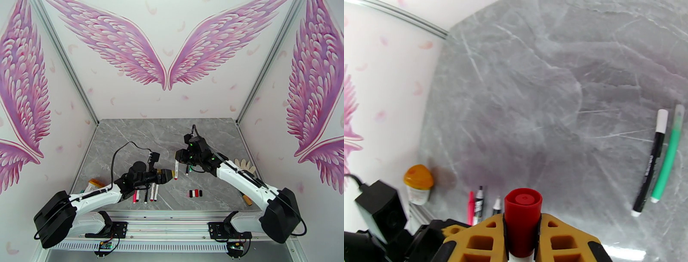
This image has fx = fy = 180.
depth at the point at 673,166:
0.170 m
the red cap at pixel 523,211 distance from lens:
0.074 m
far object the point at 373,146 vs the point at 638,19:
the point at 373,146
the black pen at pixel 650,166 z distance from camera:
0.182 m
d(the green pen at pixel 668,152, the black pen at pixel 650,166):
0.032 m
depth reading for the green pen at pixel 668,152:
0.170 m
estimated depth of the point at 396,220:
0.117 m
